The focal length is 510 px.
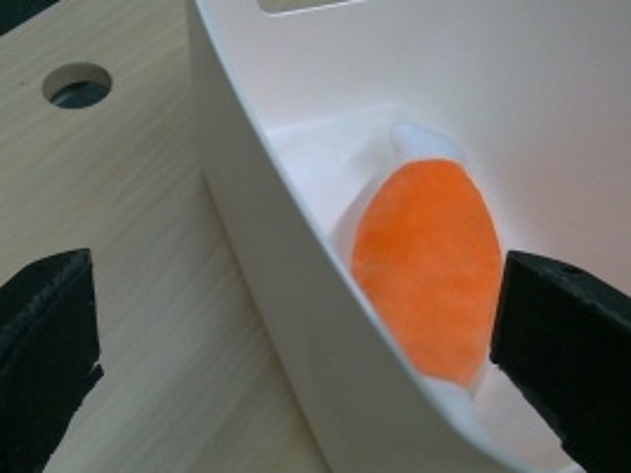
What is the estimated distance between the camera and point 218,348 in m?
0.264

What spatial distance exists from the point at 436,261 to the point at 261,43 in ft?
0.508

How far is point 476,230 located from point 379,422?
6.65 inches

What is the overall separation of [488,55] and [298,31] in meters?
0.112

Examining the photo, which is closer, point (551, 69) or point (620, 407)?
point (620, 407)

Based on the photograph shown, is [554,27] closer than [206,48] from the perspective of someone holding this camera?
No

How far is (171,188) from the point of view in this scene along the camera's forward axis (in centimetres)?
31.4

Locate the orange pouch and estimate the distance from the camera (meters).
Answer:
[428,263], 0.275 meters

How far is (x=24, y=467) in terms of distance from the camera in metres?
0.066

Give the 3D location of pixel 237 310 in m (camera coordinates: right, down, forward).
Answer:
(-0.043, 0.041, 0.278)

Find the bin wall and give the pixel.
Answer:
(282, 270)

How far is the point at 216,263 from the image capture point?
291 mm

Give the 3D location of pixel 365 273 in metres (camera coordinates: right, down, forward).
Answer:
(0.025, 0.019, 0.276)

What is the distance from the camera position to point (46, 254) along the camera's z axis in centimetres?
27.5

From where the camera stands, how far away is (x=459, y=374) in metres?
0.257

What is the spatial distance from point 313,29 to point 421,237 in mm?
135

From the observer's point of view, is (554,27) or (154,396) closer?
(154,396)

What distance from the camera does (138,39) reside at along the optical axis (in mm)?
385

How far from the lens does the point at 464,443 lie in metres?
0.112
